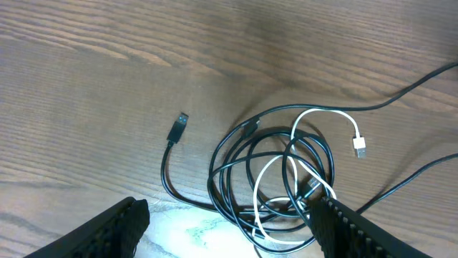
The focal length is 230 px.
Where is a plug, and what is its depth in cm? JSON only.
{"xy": [358, 140], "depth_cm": 32.0}
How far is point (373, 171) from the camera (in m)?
0.317
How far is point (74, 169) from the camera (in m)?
0.305
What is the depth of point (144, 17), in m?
0.329
